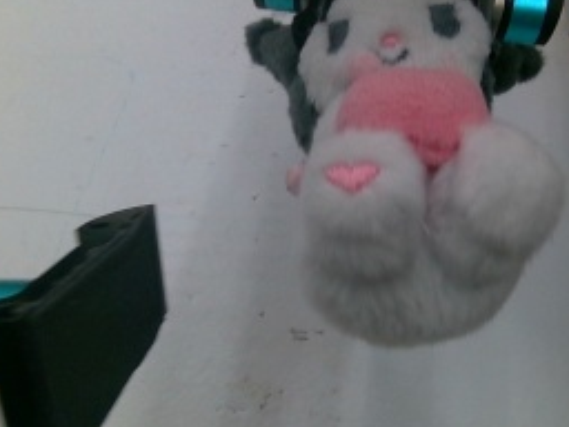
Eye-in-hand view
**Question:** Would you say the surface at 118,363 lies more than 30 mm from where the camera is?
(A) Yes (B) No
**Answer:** A

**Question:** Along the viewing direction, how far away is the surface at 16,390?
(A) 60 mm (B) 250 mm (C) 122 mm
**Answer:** A

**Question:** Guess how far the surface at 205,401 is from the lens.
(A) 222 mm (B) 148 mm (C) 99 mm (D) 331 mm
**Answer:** A

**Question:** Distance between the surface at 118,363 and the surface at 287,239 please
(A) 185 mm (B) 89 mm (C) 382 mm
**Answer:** A

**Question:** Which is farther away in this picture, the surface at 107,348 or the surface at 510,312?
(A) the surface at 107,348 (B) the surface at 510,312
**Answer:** B

